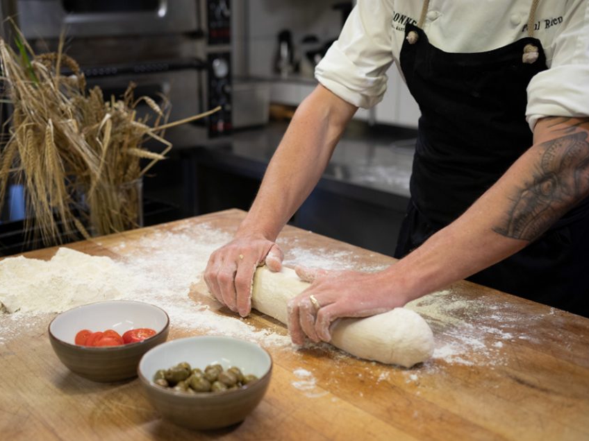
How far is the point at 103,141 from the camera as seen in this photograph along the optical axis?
5.72 ft

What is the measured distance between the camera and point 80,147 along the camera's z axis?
1670 mm

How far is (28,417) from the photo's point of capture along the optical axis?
0.96m

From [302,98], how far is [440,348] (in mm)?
2176

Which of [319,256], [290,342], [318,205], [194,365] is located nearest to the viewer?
[194,365]

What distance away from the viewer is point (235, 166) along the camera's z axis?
108 inches

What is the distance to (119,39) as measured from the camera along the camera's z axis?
250cm

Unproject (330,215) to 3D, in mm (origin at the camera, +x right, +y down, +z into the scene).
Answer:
(124, -16, 2473)

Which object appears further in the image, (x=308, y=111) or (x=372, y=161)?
(x=372, y=161)

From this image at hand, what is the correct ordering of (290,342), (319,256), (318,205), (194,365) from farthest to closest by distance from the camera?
(318,205) → (319,256) → (290,342) → (194,365)

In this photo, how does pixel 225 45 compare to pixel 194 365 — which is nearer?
pixel 194 365

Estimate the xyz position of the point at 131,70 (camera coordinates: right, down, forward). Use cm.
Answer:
(-58, -53, 251)

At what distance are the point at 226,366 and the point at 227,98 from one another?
2053 mm

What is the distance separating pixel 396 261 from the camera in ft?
5.07

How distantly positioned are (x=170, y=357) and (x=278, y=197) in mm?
633

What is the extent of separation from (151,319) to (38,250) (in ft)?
1.95

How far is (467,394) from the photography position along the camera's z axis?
39.7 inches

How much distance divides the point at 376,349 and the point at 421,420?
17cm

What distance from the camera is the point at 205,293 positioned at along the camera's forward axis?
138 centimetres

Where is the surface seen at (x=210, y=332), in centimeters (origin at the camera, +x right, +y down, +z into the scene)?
(-15, 19, 122)

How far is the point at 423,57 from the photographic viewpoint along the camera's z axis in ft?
5.00

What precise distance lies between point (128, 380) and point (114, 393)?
4cm

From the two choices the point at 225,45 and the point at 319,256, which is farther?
the point at 225,45
